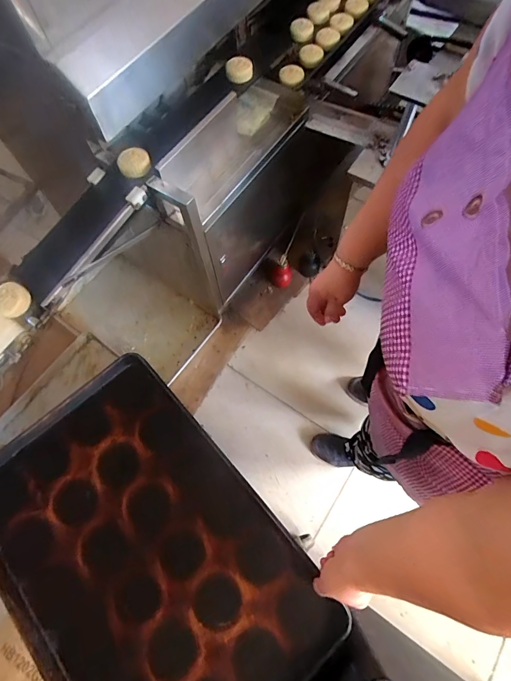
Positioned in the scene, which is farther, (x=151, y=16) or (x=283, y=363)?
(x=283, y=363)

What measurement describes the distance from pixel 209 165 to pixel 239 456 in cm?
92.0

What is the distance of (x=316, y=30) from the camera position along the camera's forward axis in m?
1.131

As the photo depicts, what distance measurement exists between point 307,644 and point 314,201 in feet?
4.880

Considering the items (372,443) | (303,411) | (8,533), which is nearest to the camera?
(8,533)

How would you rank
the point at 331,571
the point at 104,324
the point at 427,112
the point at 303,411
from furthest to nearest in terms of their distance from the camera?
the point at 104,324, the point at 303,411, the point at 331,571, the point at 427,112

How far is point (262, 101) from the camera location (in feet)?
3.510

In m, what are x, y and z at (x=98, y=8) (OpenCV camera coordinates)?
(-0.322, -0.681, 0.745)

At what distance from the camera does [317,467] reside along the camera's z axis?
4.174 feet

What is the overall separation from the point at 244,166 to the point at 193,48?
29.5cm

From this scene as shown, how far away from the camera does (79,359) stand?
1.449 meters

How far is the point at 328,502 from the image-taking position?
1.228 metres

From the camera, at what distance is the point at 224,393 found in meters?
1.380

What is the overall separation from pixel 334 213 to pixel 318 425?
2.878 feet

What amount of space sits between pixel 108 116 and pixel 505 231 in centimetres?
83.4

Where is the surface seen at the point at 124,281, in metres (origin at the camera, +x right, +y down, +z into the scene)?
(-0.582, -0.262, 1.621)

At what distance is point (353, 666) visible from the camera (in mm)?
529

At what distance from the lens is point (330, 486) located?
124.9 cm

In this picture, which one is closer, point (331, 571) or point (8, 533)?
point (331, 571)

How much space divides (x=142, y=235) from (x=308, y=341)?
77.9 cm

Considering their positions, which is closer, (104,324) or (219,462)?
(219,462)

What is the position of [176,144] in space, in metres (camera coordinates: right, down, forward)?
(-0.183, -0.457, 0.847)

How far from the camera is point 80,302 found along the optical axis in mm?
1532
